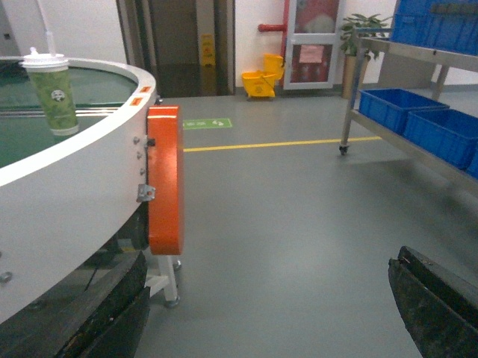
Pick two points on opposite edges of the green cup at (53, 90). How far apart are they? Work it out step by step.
Real span ≈ 7.4 cm
Edge pixels: (38, 97), (70, 83)
Span in the image = √((70 − 38)² + (97 − 83)²) = 35 px
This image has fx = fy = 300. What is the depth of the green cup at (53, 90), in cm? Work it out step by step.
Distance from the camera = focal length × real span ÷ span in the image = 300 × 7.4 ÷ 35 = 63.4 cm
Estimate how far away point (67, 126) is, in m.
0.724
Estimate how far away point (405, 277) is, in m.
0.096
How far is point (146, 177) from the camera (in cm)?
85.6
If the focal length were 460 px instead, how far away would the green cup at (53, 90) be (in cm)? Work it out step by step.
Distance from the camera = focal length × real span ÷ span in the image = 460 × 7.4 ÷ 35 = 97.3 cm
